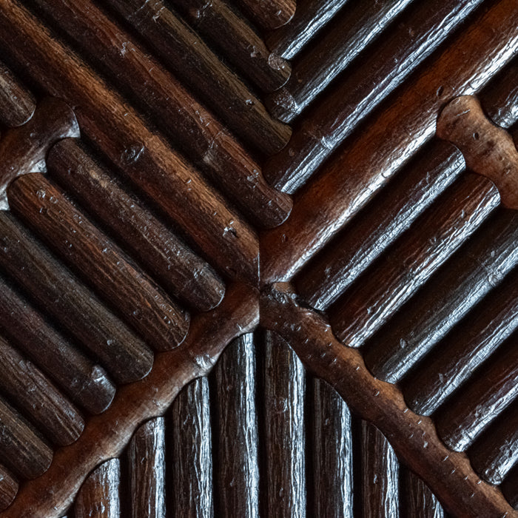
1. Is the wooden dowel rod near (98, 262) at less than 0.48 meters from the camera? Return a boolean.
False
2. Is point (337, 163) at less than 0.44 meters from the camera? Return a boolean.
False
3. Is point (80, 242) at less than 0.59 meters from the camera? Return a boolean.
False
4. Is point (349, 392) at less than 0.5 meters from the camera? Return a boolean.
False
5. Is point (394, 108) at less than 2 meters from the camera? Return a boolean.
True
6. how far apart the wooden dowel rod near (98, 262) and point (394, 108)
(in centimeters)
Approximately 30.4 centimeters.
